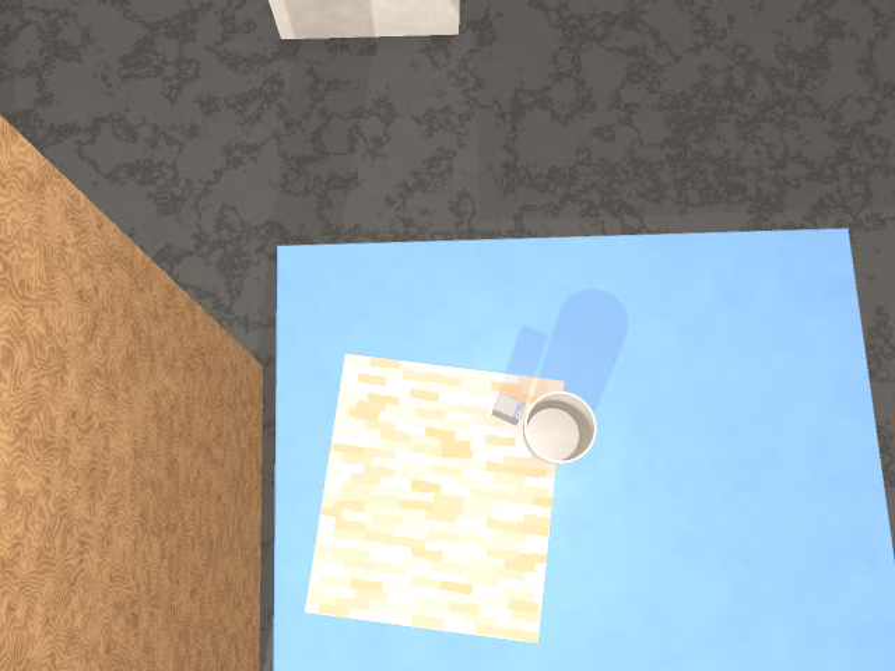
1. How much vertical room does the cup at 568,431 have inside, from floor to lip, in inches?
3.3 inches
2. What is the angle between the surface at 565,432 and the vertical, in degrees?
90°
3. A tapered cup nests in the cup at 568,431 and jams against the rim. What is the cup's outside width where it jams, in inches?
3.3 inches
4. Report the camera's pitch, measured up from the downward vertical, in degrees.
13°
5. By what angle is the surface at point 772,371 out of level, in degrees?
0°
